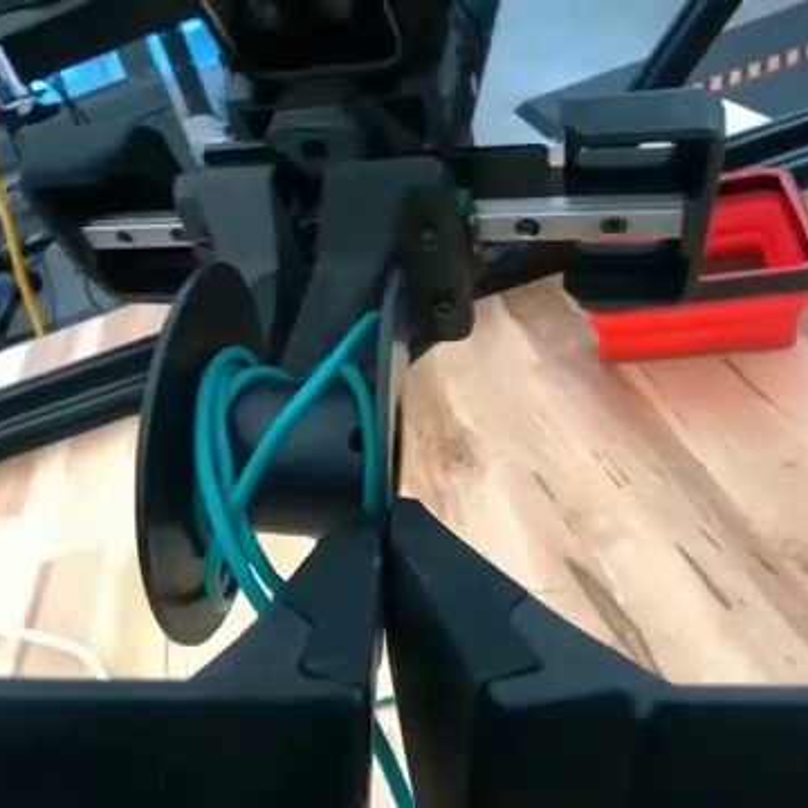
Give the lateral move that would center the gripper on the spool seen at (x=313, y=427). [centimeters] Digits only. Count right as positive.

-1.1

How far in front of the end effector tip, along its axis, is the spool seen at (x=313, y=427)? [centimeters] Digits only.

2.0

